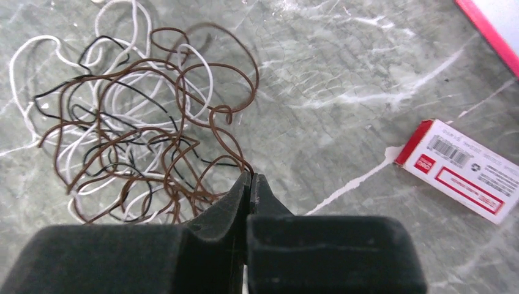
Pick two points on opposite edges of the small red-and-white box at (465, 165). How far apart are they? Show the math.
Actual span: about 3.7 cm
Endpoints: (448, 194), (479, 143)
Apparent span = sqrt((479 - 448)^2 + (194 - 143)^2) = 60 px
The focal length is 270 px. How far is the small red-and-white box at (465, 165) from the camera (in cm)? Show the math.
Depth = focal length * actual span / apparent span = 270 * 3.7 / 60 = 16.6 cm
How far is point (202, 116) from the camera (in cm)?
20.3
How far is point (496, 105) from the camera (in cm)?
17.7
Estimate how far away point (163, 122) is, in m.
0.21
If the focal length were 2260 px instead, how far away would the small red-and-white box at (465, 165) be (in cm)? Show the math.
Depth = focal length * actual span / apparent span = 2260 * 3.7 / 60 = 139.4 cm
